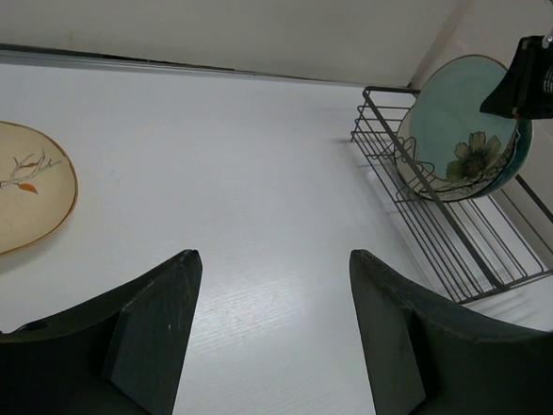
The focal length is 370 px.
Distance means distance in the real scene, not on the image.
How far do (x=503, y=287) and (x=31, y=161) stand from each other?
619 millimetres

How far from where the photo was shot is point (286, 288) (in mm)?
483

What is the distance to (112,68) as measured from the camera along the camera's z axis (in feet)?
2.036

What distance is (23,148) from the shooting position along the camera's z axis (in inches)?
17.87

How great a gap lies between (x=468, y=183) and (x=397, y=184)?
13.7 cm

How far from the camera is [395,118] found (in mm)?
842

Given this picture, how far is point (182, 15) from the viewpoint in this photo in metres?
0.633

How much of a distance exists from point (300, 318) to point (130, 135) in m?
0.356

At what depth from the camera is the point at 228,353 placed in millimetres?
408

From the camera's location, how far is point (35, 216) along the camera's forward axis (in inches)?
16.30

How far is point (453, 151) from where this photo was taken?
0.602 meters

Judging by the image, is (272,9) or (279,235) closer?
(279,235)

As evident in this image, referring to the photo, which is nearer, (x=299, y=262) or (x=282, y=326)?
(x=282, y=326)

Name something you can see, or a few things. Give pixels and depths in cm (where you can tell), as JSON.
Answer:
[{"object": "tan floral plate", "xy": [17, 186], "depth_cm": 42.9}, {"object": "rack", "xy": [474, 257]}]

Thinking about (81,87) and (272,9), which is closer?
(81,87)

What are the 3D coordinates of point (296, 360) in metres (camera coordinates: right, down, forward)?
(0.023, 0.181, 0.429)

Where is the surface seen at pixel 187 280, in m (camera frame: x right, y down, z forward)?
(-0.032, 0.026, 0.132)

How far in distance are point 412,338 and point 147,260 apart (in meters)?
0.409
